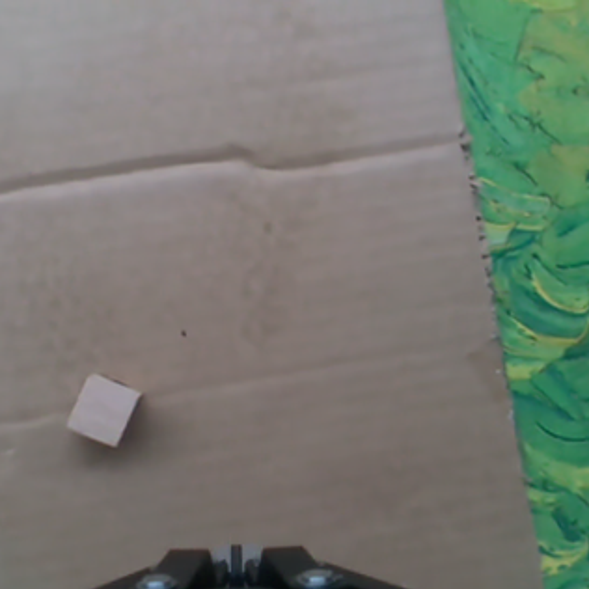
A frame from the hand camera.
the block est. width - 19 millimeters.
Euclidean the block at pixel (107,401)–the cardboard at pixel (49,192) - 82 millimeters.
